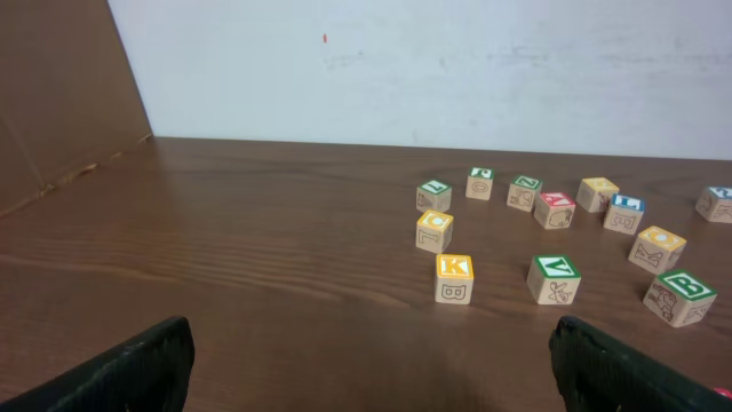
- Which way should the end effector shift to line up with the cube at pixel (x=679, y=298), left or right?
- right
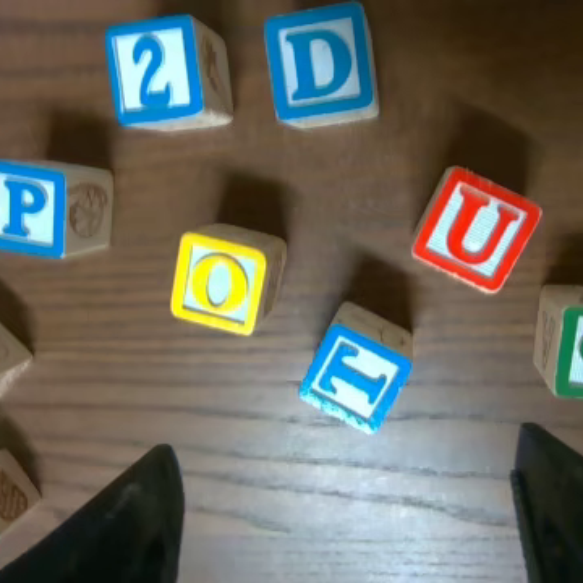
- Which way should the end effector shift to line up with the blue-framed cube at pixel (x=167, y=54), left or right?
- left
